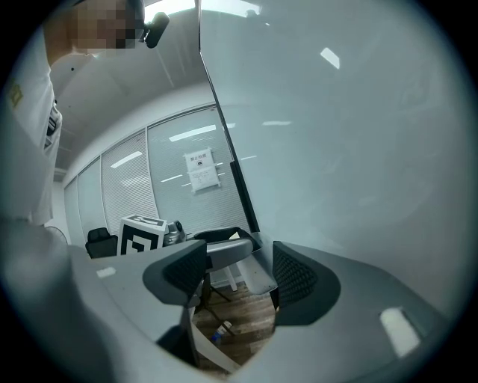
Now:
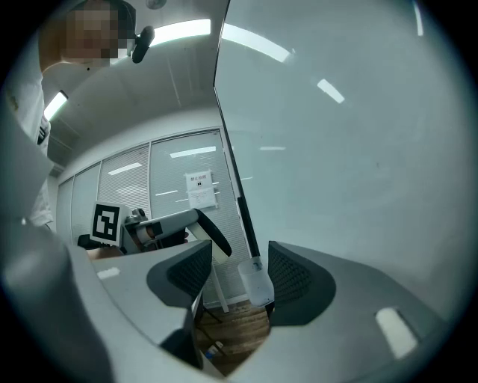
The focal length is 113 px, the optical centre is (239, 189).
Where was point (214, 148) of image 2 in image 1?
[213, 126]
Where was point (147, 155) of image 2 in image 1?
[145, 141]
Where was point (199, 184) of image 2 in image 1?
[199, 163]
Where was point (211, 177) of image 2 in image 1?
[212, 155]
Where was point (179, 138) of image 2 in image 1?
[175, 119]
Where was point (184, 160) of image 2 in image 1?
[182, 140]
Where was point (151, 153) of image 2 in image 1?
[148, 139]
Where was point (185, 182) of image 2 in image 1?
[185, 164]
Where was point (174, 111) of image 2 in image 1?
[167, 93]
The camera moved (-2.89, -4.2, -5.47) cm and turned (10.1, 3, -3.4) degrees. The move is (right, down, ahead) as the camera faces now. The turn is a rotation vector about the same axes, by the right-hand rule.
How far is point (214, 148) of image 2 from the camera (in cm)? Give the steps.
Match in image 1: (213, 126)
Lens distortion: too large to triangulate
Estimated depth ≈ 144.3 cm
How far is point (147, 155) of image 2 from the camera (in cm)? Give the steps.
Match in image 1: (145, 141)
Lens distortion: too large to triangulate
Estimated depth ≈ 127.7 cm
